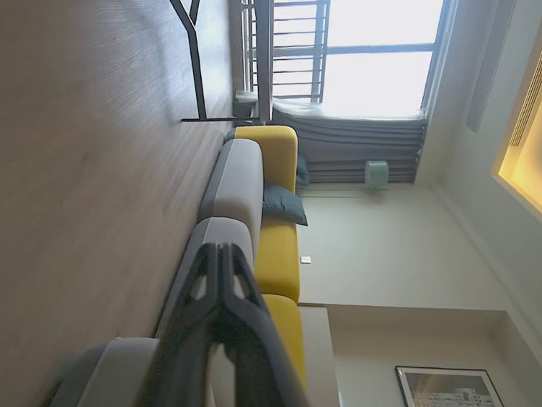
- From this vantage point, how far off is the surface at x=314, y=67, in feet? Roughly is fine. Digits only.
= 12
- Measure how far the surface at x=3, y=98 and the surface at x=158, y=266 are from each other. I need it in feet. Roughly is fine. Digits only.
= 3
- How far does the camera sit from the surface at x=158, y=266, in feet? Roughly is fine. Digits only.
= 5
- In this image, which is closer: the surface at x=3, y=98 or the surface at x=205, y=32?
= surface at x=3, y=98
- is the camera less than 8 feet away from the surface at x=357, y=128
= no
